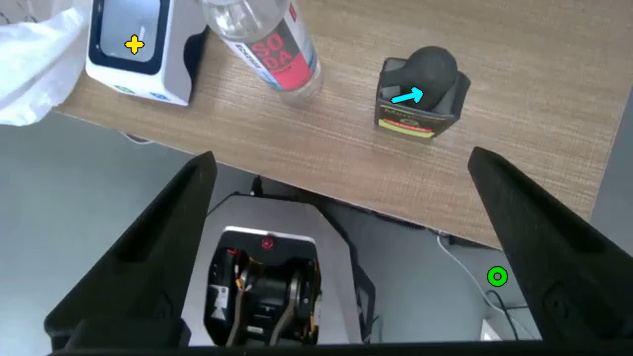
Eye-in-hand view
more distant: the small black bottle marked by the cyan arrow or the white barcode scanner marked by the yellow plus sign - the white barcode scanner
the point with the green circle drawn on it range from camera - 971mm
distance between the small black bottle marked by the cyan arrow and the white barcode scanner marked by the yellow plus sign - 283mm
